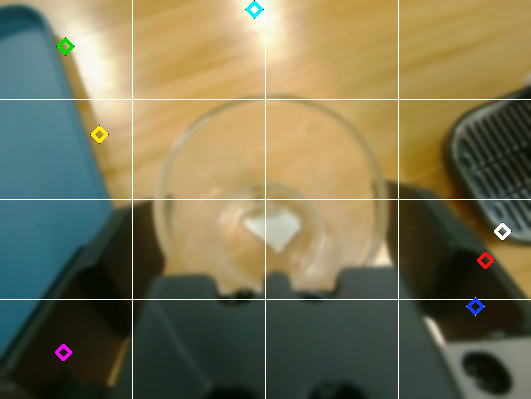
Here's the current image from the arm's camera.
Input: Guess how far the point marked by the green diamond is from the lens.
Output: ~20.1 cm.
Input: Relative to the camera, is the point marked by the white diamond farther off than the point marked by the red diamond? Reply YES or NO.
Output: YES.
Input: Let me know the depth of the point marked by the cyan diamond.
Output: ~21.2 cm.
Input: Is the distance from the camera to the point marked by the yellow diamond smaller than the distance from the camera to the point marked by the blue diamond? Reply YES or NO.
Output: NO.
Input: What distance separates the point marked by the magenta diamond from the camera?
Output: ~6.3 cm.
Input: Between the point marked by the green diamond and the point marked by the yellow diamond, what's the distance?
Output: ~7.8 cm.
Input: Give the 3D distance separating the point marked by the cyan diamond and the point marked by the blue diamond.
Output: ~22.9 cm.
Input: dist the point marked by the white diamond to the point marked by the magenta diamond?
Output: ~18.9 cm.
